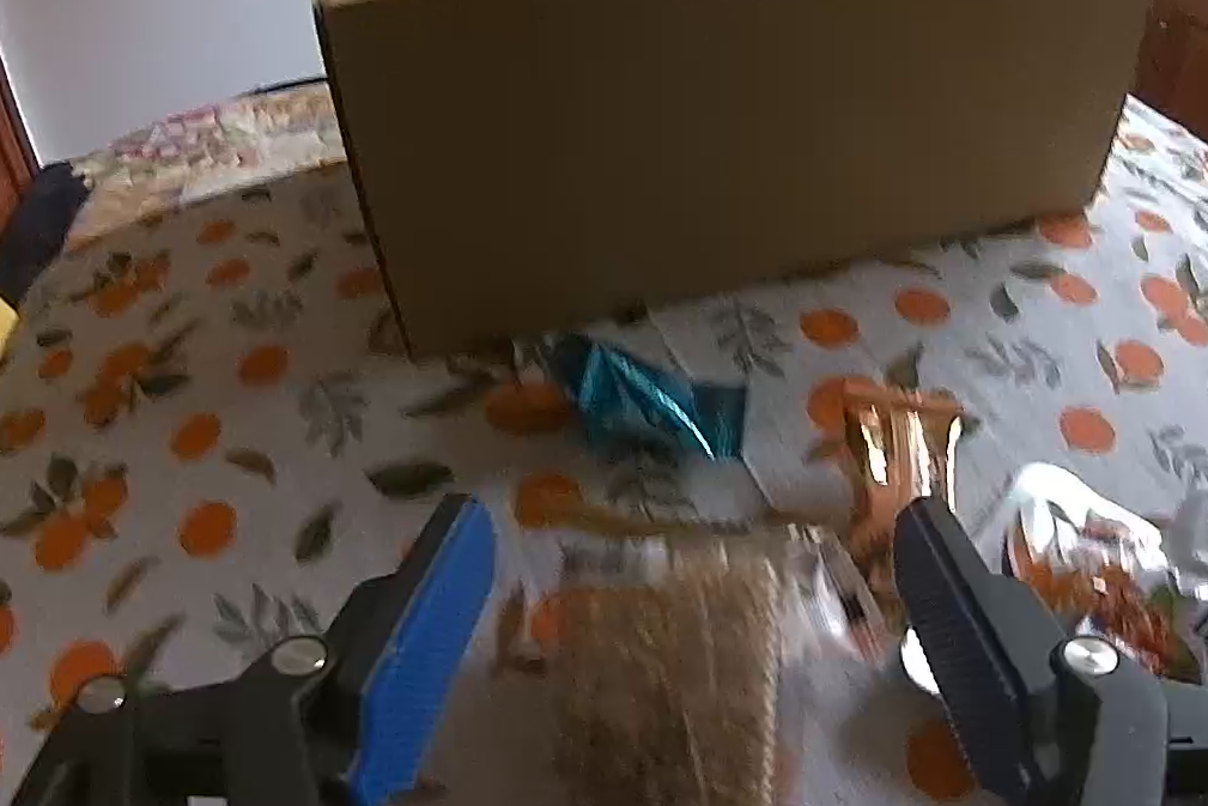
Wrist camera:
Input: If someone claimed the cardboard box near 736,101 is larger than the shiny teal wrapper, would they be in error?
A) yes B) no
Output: B
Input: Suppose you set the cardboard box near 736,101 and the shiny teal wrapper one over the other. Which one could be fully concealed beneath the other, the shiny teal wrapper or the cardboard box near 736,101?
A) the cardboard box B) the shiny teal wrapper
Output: B
